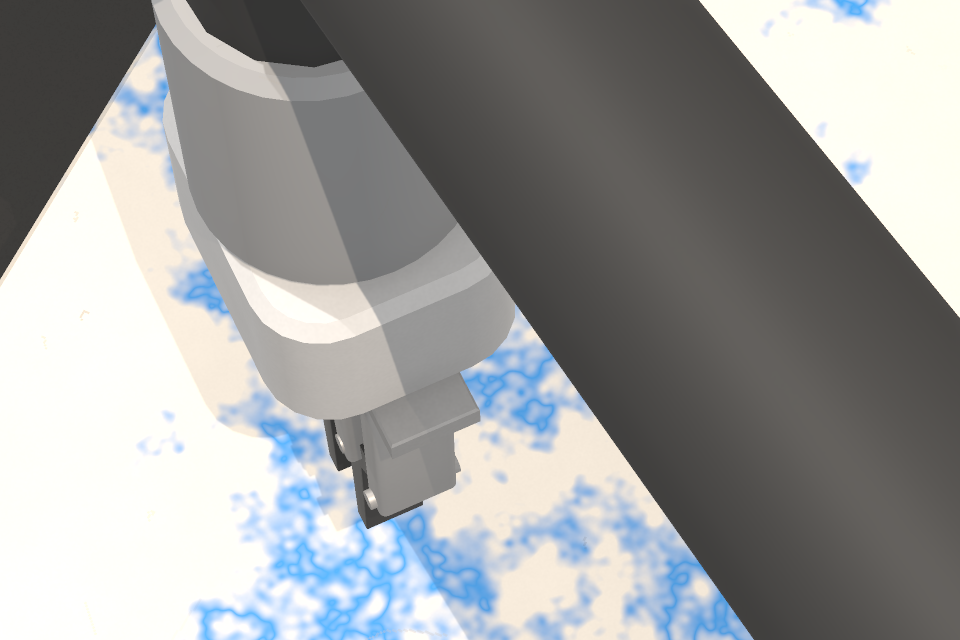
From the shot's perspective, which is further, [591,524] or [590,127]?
[591,524]

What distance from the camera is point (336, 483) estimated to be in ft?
3.224

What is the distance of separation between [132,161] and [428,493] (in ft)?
0.774

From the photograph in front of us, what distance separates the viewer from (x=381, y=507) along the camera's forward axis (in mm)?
820

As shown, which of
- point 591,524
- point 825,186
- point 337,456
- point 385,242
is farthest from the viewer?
point 591,524

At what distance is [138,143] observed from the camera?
3.384 feet

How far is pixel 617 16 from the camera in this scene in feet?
1.742

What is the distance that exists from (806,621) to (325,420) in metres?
0.396

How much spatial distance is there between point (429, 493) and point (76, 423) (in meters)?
0.194

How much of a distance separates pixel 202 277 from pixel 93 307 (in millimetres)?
30

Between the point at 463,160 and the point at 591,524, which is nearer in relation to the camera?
the point at 463,160

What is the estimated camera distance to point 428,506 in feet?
3.211

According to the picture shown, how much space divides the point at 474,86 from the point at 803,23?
520mm

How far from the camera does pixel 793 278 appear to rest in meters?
0.495

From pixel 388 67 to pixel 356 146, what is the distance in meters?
0.136

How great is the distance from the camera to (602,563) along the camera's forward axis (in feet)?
3.183

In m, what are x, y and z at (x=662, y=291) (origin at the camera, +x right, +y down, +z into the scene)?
(0.024, -0.004, 0.502)

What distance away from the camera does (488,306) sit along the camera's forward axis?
2.456ft

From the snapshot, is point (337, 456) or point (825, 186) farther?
point (337, 456)

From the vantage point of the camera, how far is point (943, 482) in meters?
0.471

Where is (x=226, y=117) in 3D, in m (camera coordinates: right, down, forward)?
(-0.046, -0.036, 0.684)

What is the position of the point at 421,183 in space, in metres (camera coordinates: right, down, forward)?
(-0.011, -0.025, 0.710)

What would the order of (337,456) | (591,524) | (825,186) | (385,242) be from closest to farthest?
(825,186) < (385,242) < (337,456) < (591,524)
